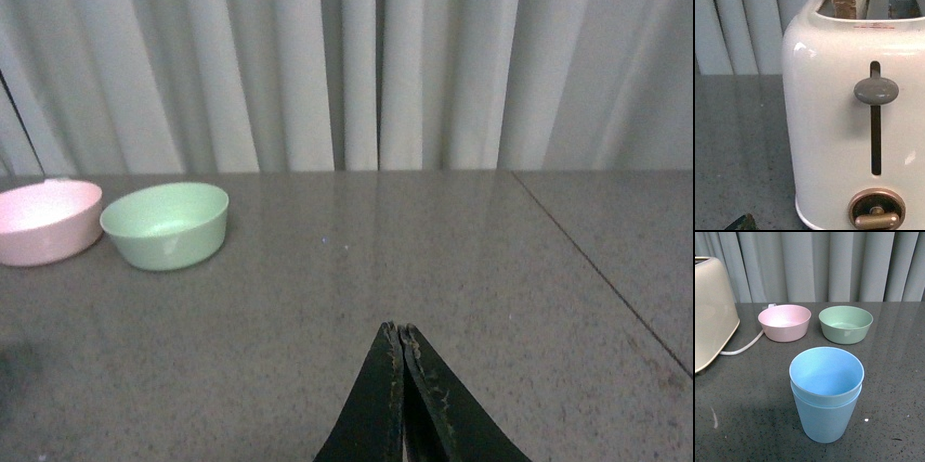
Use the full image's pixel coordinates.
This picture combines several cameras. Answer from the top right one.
the spot at (696, 62) distance from lens = 66.9 cm
measured depth of the toaster at (878, 112) = 22.9 cm
camera range to the spot at (831, 14) = 30.0 cm
the spot at (738, 122) observed depth = 50.0 cm
camera depth of the spot at (741, 52) = 62.6 cm
distance from camera to the spot at (895, 126) = 23.7 cm
camera depth of the spot at (702, 153) = 44.3 cm
